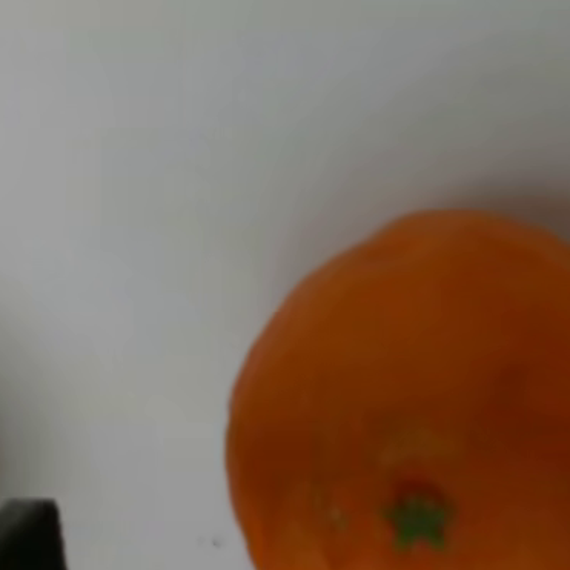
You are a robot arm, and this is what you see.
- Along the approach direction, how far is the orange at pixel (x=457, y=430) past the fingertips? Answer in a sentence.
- Moving straight along its axis, the tool tip reaches the level of the orange at pixel (x=457, y=430) after 0.6in.
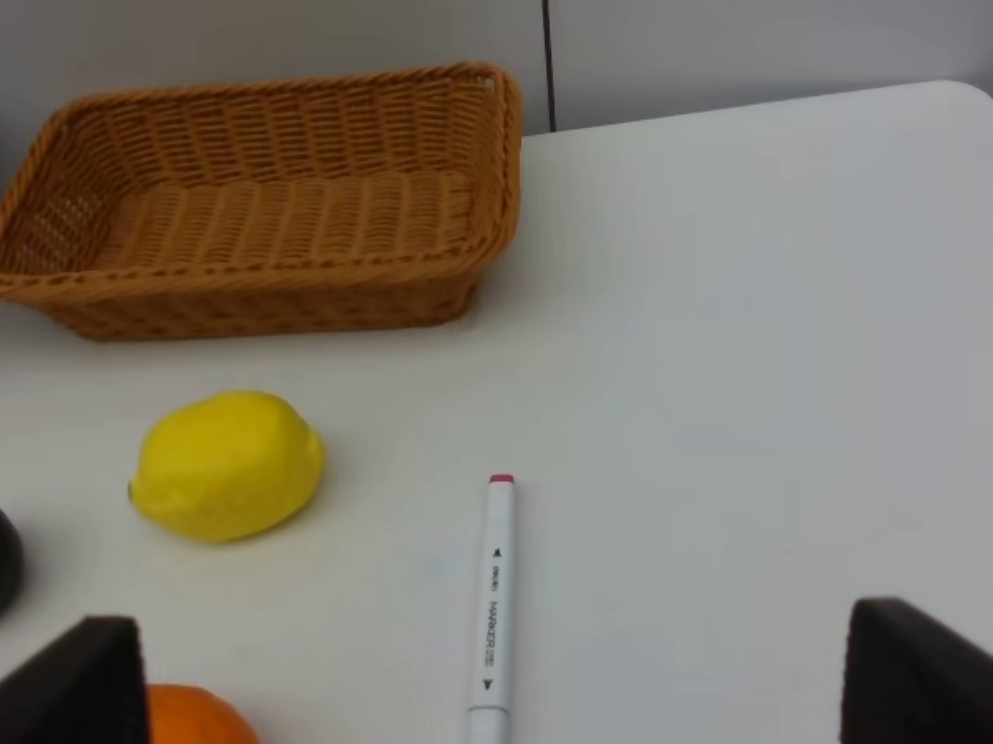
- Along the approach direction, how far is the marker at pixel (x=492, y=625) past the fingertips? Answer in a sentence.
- Moving straight along its axis, the tool tip reaches the level of the marker at pixel (x=492, y=625) after 9.8in.
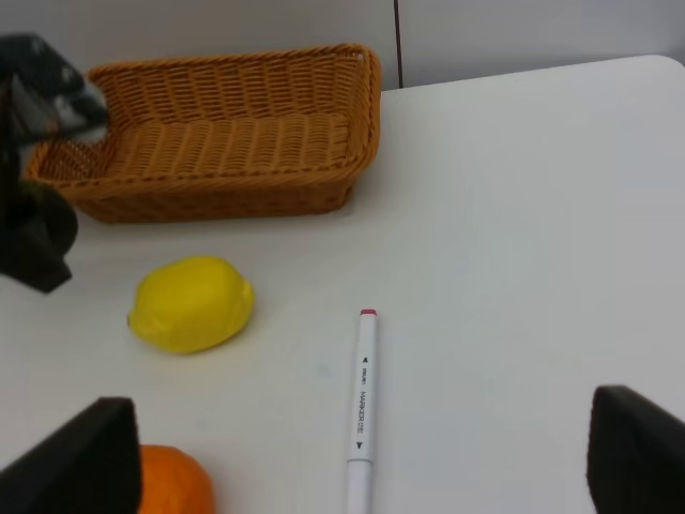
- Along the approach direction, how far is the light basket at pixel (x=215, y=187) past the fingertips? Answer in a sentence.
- Moving straight along its axis, the tool tip reaches the level of the light basket at pixel (x=215, y=187) after 15.4in.
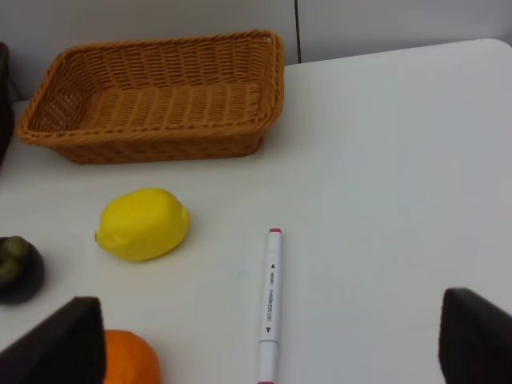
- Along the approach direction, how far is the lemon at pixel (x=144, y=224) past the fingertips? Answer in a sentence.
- Moving straight along its axis, the tool tip reaches the level of the lemon at pixel (x=144, y=224) after 11.6in.
